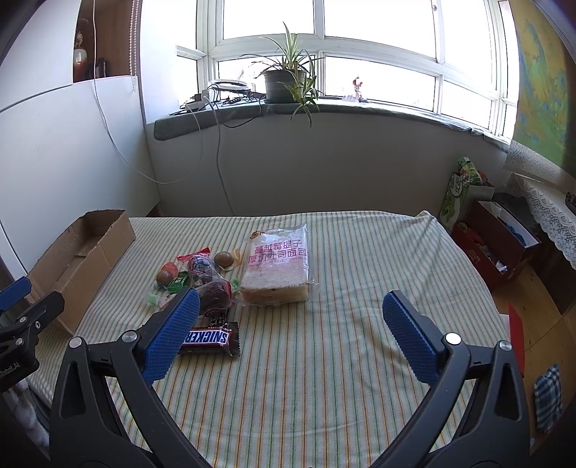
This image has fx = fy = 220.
Is the bagged bread located at (x=277, y=266) in excess of 60 centimetres from the lens? Return JSON.
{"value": false}
Is the spot at pixel (x=346, y=342) in excess of 10 centimetres from the lens? Return JSON.
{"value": true}
Is the spot at pixel (x=386, y=173) in excess of 100 centimetres from the lens? Return JSON.
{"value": false}
Is the spot at pixel (x=428, y=278) in excess of 64 centimetres from the lens? Return JSON.
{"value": false}
Is the spot at pixel (x=329, y=233) in excess of 60 centimetres from the lens? Return JSON.
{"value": false}
Is the spot at pixel (x=178, y=163) in excess of 50 centimetres from the lens? Return JSON.
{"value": true}
depth from camera for the spot at pixel (x=243, y=227)
Use centimetres. Return JSON.
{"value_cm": 39.6}
